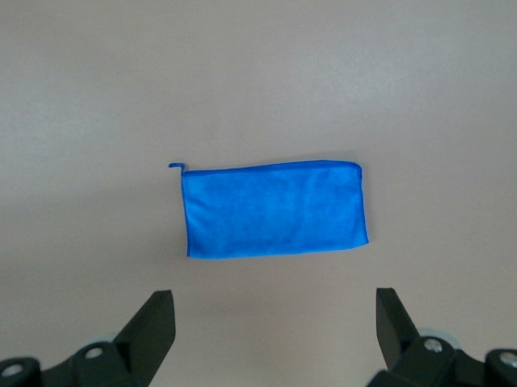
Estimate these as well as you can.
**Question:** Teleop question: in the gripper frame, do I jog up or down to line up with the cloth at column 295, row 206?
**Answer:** down

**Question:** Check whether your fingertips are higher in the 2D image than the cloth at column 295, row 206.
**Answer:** no

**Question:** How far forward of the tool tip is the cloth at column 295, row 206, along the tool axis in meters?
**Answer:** 0.420

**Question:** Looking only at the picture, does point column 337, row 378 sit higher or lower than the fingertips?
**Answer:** lower

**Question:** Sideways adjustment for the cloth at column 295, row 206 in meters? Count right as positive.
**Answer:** 0.009

